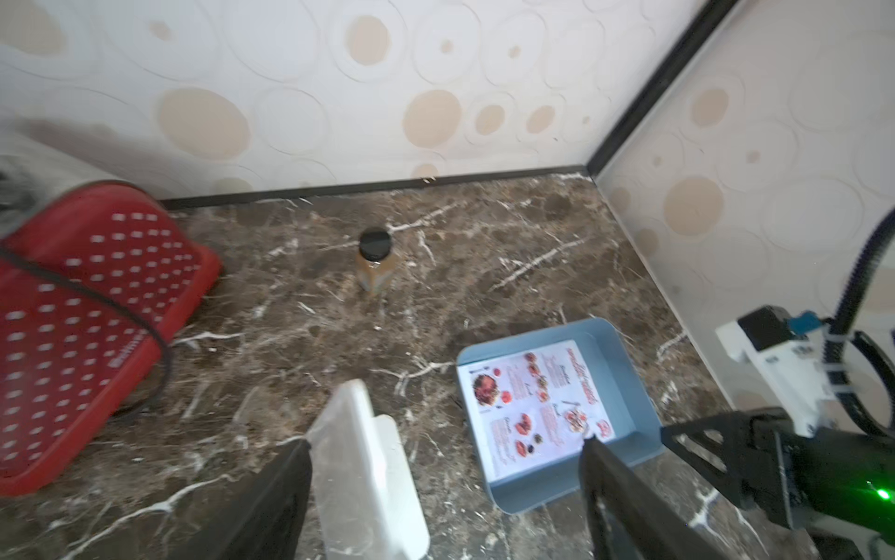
Q: Are my finger tips less than 60 centimeters off from the menu? Write 1 for yes and 0 for no.
A: 1
Q: Given the gripper's current pointing direction, how far ahead of the fingertips is the black lid (centimeters)?
A: 31.4
Q: Left or right of the claw is the black lid?
A: left
